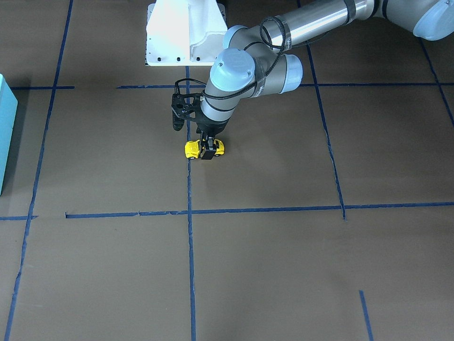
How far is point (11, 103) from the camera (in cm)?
90.6
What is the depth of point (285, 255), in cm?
80.1
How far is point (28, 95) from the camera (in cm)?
96.2
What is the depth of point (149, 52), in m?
1.02
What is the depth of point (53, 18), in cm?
107.8
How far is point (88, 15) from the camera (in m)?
1.09
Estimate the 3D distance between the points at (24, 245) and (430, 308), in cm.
96.9
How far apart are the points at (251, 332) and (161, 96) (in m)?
0.68
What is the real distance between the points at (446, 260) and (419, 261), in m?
0.07
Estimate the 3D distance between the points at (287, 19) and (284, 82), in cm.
18.4
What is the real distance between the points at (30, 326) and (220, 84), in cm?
65.8
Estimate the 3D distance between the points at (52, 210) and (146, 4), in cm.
75.5
